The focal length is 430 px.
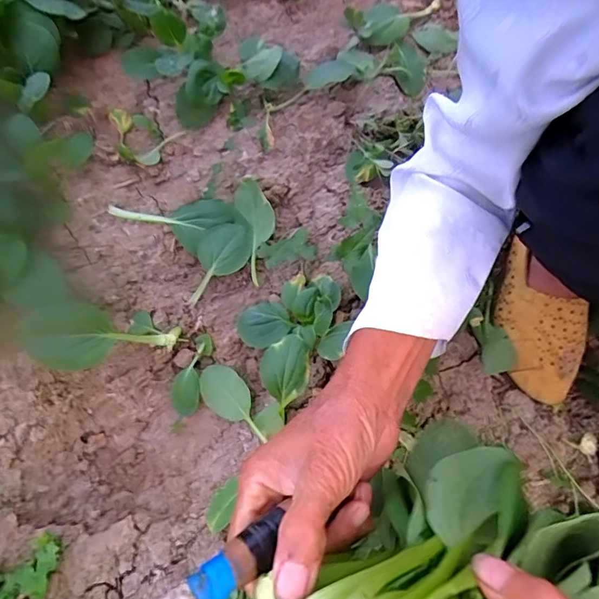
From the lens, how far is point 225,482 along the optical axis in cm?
44.1

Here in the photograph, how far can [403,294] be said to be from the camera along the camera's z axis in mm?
300

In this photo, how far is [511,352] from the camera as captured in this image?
448 millimetres

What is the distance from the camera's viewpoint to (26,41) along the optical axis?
53.3 centimetres

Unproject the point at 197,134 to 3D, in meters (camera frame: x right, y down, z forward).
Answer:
(-0.142, -0.230, 0.604)

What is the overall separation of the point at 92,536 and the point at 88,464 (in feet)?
0.284

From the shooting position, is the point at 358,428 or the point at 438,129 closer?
the point at 358,428

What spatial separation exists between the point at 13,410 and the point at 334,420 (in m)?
0.420

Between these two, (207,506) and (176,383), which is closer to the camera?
(207,506)

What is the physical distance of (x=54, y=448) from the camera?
0.486 m

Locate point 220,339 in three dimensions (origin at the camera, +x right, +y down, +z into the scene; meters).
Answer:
(-0.096, 0.049, 0.526)

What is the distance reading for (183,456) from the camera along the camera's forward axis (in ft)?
1.612

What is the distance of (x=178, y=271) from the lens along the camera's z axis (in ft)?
1.836

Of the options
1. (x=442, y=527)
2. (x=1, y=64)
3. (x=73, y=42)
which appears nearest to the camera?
(x=442, y=527)

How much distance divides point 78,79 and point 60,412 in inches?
18.70

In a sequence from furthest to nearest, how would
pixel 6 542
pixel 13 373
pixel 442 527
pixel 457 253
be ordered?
pixel 13 373
pixel 6 542
pixel 457 253
pixel 442 527

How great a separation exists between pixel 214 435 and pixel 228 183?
32.5cm

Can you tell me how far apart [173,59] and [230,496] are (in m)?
0.530

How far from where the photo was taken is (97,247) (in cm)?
54.9

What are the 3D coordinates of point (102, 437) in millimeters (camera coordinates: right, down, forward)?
(-229, 161, 505)

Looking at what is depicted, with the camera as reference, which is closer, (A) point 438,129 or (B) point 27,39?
(A) point 438,129

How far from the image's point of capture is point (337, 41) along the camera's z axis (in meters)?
0.664

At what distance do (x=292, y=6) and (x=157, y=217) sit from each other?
0.417 m
